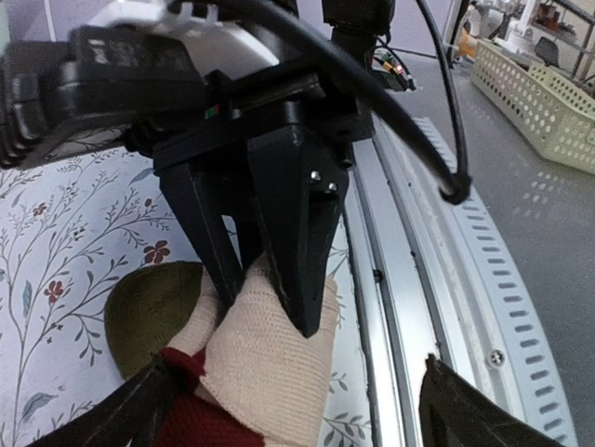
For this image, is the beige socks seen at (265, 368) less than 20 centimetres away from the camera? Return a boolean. True
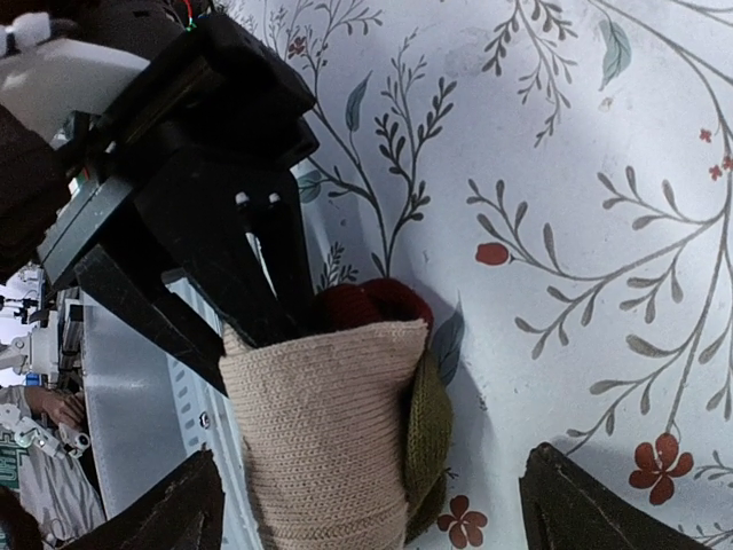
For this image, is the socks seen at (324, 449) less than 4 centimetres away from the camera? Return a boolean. False
